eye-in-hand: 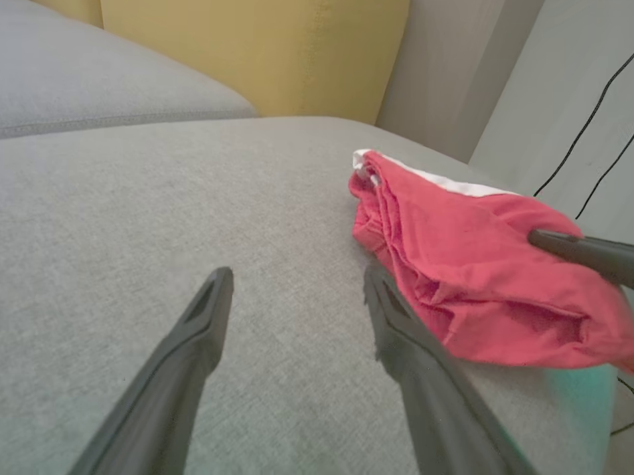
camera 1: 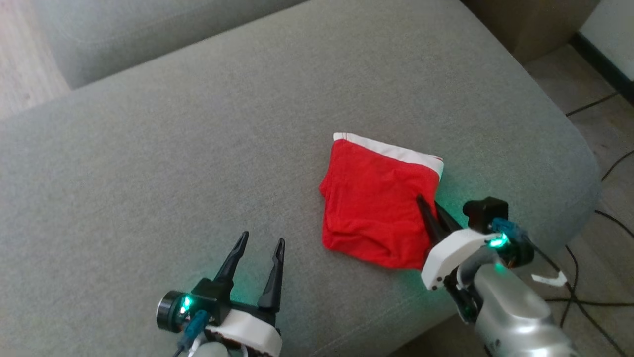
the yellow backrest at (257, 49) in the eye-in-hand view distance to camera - 69 cm
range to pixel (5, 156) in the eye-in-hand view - 23 cm
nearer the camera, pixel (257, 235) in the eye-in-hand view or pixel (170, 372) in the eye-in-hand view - Pixel (170, 372) in the eye-in-hand view
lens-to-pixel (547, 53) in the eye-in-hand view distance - 82 cm
